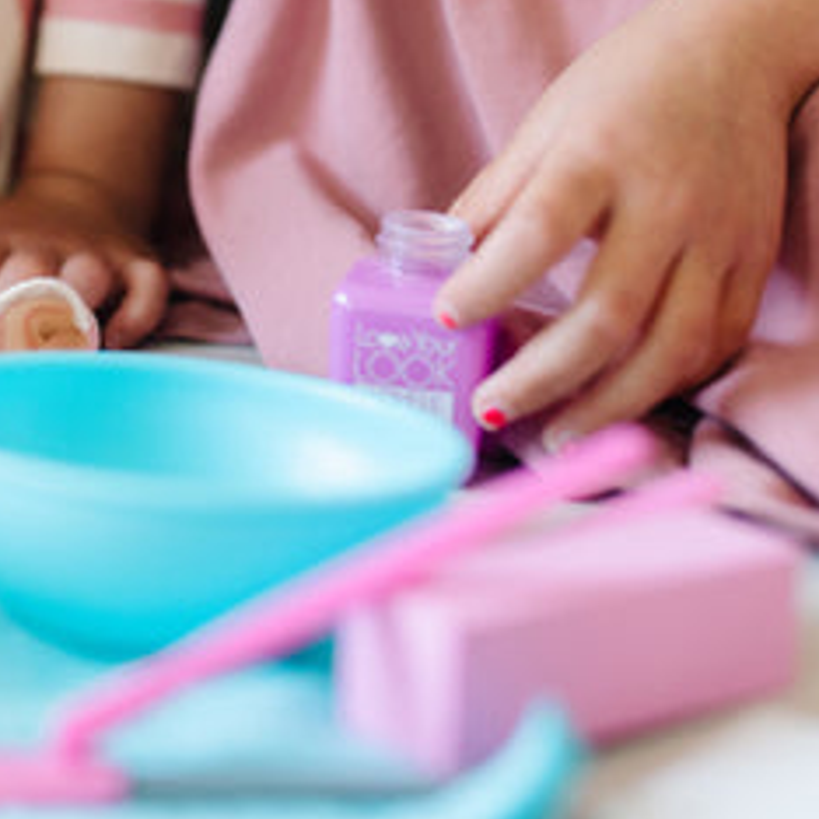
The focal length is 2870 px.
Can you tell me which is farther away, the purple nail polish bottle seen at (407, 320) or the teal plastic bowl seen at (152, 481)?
purple nail polish bottle

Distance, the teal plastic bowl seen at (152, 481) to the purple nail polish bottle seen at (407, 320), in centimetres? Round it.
17

